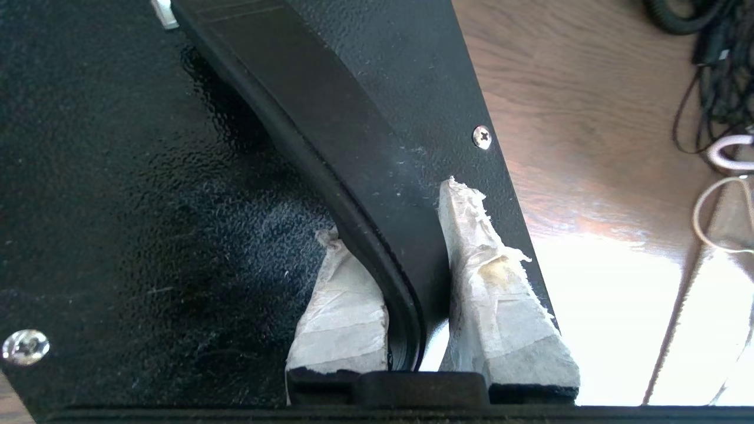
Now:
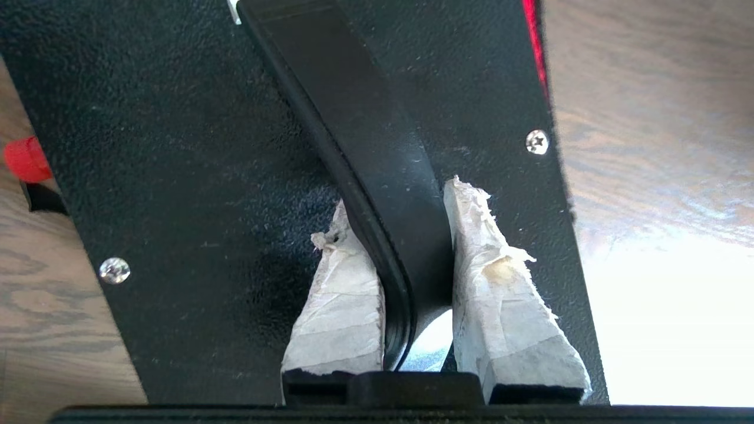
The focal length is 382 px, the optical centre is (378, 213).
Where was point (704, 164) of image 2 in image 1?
[546, 184]
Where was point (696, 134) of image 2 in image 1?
[536, 160]
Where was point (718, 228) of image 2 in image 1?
[567, 236]
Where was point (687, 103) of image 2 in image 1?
[525, 134]
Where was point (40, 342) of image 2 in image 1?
out of view
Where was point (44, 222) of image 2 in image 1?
out of view
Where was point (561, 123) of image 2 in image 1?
hidden
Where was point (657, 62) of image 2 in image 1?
[496, 101]
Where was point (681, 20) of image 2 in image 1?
[510, 66]
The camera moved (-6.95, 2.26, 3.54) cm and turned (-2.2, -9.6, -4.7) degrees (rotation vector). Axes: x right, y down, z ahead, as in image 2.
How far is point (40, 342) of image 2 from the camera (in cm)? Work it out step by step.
In image 1: out of view, so can't triangulate
Estimated depth ≈ 39.3 cm
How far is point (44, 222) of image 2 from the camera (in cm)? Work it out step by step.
In image 1: out of view, so can't triangulate
Estimated depth ≈ 37.3 cm
